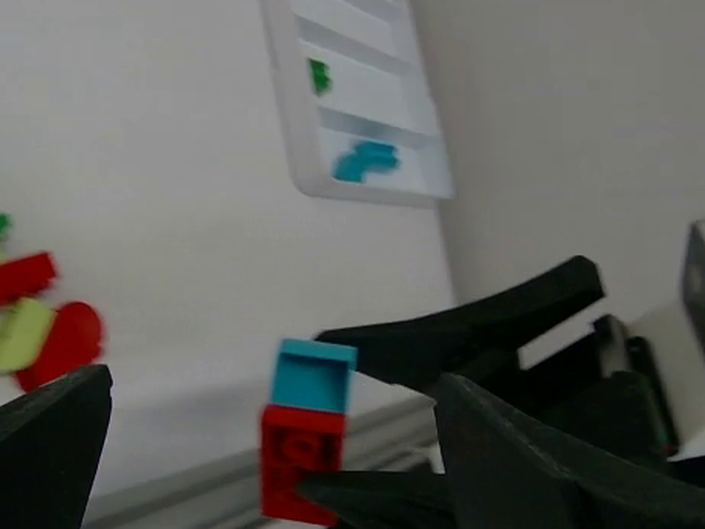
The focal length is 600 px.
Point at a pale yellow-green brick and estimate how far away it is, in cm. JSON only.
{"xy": [26, 321], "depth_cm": 36.0}
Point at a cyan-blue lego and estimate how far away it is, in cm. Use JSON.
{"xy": [312, 375], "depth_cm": 23.7}
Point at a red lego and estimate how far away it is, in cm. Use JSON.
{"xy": [298, 439], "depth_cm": 21.5}
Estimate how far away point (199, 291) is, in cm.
49.8
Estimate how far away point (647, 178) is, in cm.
70.1
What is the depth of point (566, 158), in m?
0.763
